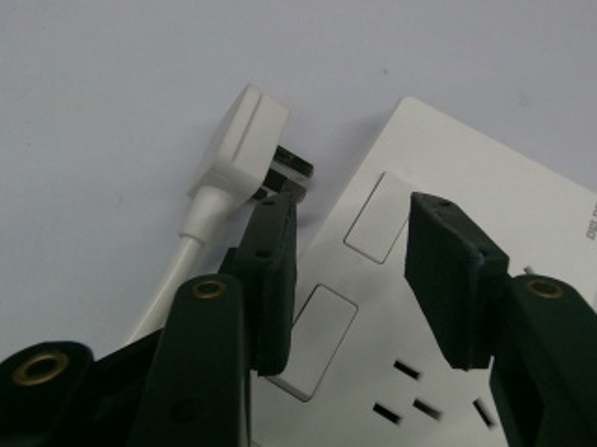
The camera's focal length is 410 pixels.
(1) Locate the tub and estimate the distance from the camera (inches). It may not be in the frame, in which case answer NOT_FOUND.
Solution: NOT_FOUND
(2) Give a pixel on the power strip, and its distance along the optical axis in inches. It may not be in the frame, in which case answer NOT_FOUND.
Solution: <472, 185>, 5.2 in
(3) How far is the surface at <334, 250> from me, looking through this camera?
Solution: Around 4.8 in.
